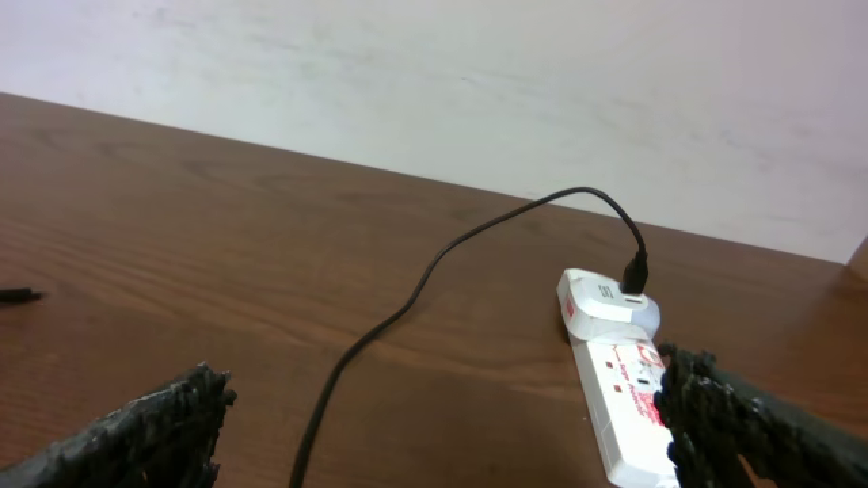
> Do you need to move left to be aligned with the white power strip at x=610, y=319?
no
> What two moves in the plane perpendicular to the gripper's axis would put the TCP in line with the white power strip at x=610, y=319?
right 13.3 centimeters; down 11.7 centimeters
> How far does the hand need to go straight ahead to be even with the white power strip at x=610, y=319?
20.2 centimeters
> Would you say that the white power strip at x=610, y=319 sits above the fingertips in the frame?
yes
